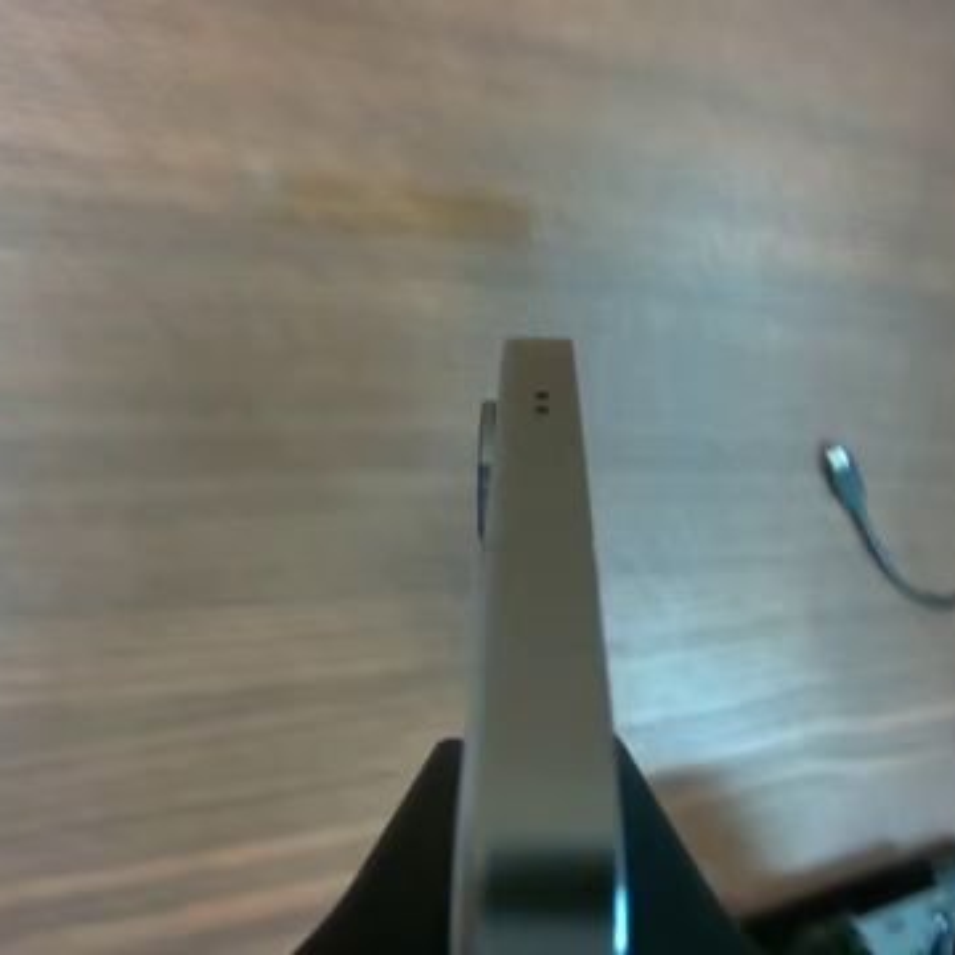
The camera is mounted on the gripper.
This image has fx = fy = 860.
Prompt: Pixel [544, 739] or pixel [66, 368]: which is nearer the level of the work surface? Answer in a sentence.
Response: The one that's lower is pixel [66, 368].

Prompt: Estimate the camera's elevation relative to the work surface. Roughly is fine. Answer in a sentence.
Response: The lens's height over the work surface is 258 millimeters.

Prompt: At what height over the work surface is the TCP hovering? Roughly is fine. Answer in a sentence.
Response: The fingertips are 190 millimeters off the work surface.

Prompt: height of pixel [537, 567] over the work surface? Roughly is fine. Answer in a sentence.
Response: Pixel [537, 567] is 190 millimeters above the work surface.

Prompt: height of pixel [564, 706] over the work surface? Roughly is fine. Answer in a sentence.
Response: Measured up from the work surface, pixel [564, 706] is at 205 millimeters.

